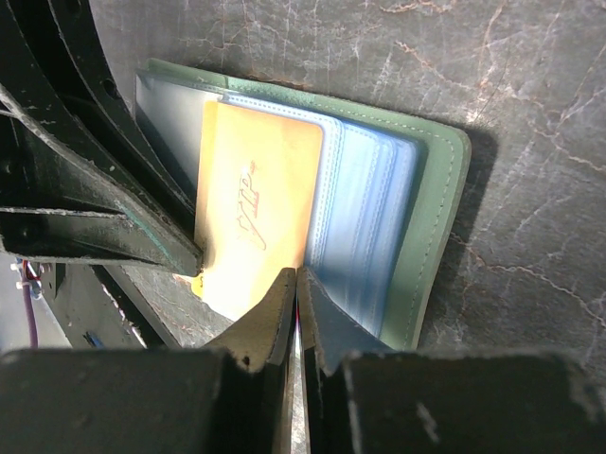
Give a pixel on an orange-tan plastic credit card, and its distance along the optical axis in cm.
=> (x=257, y=208), 15.2 cm
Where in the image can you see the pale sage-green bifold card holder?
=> (x=436, y=246)
